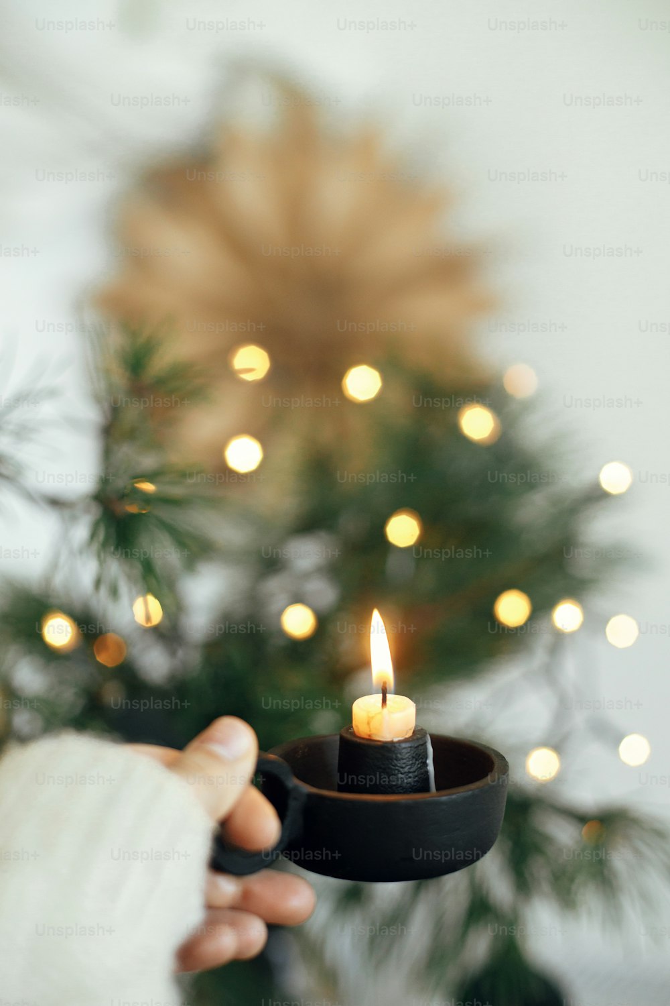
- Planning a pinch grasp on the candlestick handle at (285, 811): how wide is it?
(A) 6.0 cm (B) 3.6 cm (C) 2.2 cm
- (B) 3.6 cm
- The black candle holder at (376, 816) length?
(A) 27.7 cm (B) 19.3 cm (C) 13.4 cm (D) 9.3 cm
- (C) 13.4 cm
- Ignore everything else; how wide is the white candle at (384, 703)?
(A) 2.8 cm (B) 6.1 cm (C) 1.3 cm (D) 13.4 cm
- (A) 2.8 cm
